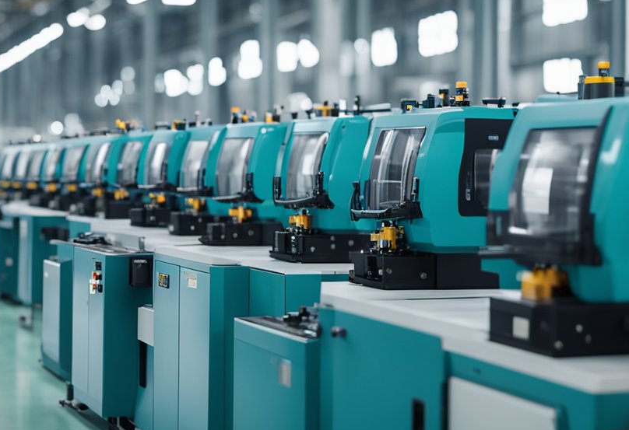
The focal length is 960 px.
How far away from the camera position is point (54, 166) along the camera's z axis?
28.3 ft

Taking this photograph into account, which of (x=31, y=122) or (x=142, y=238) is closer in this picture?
(x=142, y=238)

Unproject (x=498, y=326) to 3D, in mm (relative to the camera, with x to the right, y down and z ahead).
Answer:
(399, 241, 2097)

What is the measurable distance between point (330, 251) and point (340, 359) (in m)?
0.95

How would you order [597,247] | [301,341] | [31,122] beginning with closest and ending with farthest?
[597,247] < [301,341] < [31,122]

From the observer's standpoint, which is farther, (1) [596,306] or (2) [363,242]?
(2) [363,242]

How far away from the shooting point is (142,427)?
4.28m

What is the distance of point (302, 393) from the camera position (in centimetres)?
279

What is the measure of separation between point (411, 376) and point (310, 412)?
1.81 feet

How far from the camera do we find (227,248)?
4176 mm

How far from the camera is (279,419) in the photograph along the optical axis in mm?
2909

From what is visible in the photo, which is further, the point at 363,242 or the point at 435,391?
the point at 363,242

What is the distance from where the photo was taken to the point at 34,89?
73.8 feet

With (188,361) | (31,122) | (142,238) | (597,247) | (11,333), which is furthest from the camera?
(31,122)

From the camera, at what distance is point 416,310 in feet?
8.01

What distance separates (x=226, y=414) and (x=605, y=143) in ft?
6.30

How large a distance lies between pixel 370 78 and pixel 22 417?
4.91 metres

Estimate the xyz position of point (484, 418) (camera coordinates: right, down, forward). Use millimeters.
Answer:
(358, 430, 2043)

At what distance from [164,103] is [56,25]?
374 centimetres

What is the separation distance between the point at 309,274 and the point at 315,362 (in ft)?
1.74

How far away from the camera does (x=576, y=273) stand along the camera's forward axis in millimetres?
2057

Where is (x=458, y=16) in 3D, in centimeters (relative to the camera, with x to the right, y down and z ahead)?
(194, -268, 1296)

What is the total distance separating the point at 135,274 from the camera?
4.25 m
